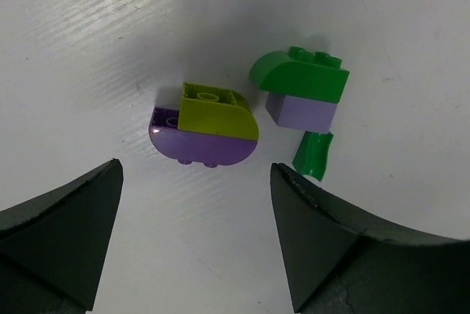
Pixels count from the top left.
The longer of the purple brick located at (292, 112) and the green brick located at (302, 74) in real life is the green brick.
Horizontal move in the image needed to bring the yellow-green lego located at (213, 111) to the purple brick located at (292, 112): right.
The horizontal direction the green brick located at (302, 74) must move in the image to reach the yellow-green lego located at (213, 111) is left.
